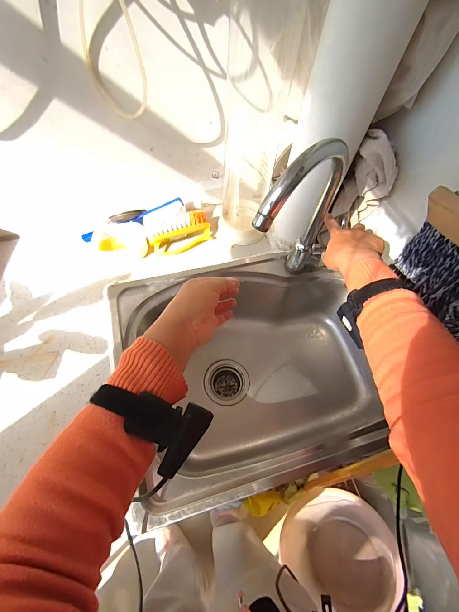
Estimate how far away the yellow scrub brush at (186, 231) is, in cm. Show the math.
Edges: (145, 254), (209, 222)
Actual size parallel to the image plane ≈ 15.5 cm
Size in the image = √((209 - 145)² + (254 - 222)²) = 72 px
Focal length ≈ 290 px
Depth = focal length × actual size / size in the image = 290 × 15.5 / 72 = 62.4 cm
